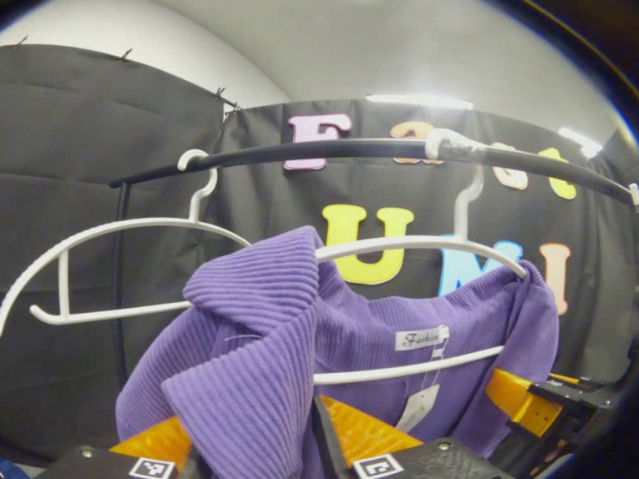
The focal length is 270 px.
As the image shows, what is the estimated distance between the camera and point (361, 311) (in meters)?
0.206

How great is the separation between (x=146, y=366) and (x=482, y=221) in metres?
1.097

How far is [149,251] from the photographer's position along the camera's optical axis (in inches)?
34.47

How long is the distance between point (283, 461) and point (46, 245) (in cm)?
94.2

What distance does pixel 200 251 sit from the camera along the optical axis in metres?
1.092

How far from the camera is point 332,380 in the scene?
160 mm

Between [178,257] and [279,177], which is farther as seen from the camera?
[279,177]

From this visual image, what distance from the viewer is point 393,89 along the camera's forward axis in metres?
2.894

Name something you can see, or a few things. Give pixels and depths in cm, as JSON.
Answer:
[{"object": "black rail", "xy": [307, 152], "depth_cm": 24.5}]

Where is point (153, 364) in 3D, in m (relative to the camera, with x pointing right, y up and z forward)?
(-0.082, -0.072, 0.102)

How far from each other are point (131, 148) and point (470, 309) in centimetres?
120.7

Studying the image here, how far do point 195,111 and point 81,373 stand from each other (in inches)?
60.35

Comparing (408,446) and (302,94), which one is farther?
(302,94)

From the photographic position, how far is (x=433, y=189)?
1013 millimetres

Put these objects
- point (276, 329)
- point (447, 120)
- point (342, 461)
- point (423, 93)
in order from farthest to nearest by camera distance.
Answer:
point (423, 93)
point (447, 120)
point (276, 329)
point (342, 461)

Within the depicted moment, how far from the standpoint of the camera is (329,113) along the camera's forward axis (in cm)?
126.4

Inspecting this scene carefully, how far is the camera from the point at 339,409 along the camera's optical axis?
0.100 metres

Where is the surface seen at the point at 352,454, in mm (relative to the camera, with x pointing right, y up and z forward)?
(17, -79, 61)
